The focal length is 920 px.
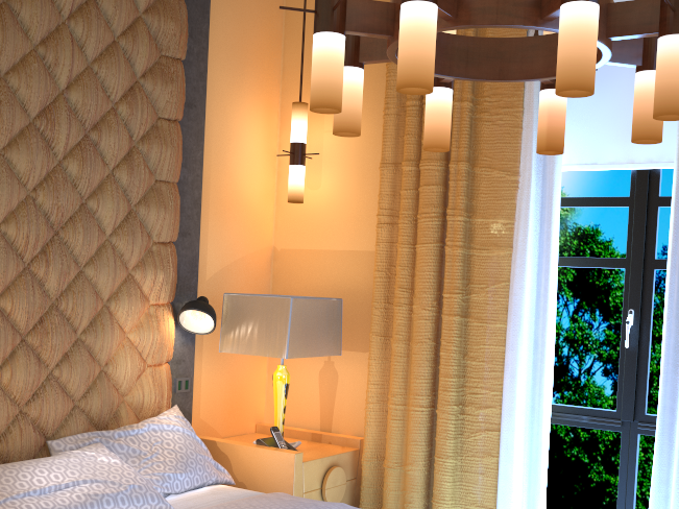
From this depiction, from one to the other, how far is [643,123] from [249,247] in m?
2.83

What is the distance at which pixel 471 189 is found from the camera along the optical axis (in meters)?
4.54

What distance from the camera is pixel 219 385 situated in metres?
4.93

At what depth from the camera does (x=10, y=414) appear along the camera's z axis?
12.1 ft

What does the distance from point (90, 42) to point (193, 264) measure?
119 cm

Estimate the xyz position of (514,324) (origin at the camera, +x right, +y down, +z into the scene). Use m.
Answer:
(0.83, 0.33, 4.35)

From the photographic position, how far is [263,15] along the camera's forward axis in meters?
5.21

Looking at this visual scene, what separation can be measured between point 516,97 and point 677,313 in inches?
49.2

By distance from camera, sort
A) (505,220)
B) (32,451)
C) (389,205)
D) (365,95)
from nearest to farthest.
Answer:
(32,451), (505,220), (389,205), (365,95)

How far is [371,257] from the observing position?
16.3 ft

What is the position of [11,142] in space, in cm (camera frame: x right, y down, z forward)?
(-130, -44, 371)

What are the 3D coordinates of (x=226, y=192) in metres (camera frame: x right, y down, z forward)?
(-0.60, -0.33, 4.96)

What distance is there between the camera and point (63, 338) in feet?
12.8

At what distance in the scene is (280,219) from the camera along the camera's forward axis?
5310 mm

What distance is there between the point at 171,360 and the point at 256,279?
846 millimetres

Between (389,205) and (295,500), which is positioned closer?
(295,500)

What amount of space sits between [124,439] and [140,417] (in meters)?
0.31

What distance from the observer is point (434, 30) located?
2189 mm

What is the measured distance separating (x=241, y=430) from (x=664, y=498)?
2.26 metres

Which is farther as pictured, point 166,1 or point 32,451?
point 166,1

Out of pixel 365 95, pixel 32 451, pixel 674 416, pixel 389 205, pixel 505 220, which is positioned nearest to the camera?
pixel 32 451

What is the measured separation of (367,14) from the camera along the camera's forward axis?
99.3 inches

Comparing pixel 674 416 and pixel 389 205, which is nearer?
pixel 674 416
